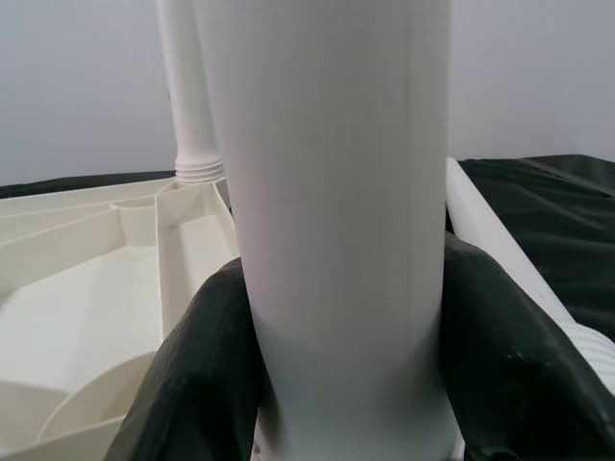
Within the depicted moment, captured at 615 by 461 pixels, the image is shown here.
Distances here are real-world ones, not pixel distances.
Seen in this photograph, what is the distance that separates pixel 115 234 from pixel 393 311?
0.316m

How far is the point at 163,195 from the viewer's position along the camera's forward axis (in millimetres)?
330

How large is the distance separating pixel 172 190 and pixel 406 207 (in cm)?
31.5

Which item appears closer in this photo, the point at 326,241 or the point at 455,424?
the point at 326,241

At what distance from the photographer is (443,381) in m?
0.070

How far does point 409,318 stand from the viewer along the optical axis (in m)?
0.062

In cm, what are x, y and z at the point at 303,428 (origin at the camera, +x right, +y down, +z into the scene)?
(-0.1, 3.6, 7.0)

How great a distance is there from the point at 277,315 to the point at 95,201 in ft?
1.043

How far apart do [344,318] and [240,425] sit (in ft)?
0.080

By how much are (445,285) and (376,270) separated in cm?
1.7

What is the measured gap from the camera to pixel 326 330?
0.198 ft

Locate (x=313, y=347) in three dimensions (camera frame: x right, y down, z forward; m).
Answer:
(0.001, 0.019, 0.062)

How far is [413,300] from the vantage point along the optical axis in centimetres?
6.2

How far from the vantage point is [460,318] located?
6.3 centimetres

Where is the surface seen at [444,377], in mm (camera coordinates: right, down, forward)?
(24, 27, 70)

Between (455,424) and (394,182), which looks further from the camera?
(455,424)

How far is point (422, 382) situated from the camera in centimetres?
6.8

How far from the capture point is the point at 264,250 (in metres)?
0.061

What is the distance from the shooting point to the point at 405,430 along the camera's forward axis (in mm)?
70

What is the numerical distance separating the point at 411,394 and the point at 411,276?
0.91 inches
